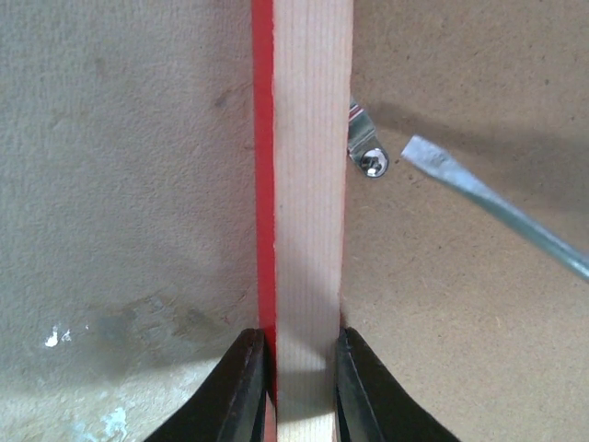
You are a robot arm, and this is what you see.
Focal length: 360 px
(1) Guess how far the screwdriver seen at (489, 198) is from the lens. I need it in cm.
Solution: About 10.0 centimetres.
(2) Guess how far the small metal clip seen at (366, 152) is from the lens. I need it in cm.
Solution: About 8.9 centimetres.
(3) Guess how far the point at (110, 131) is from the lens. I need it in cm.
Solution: About 7.7 centimetres.
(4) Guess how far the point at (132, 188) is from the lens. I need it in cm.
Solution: About 8.1 centimetres.
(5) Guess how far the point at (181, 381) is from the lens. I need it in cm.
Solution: About 9.8 centimetres.
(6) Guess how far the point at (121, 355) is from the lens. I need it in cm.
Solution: About 9.1 centimetres.
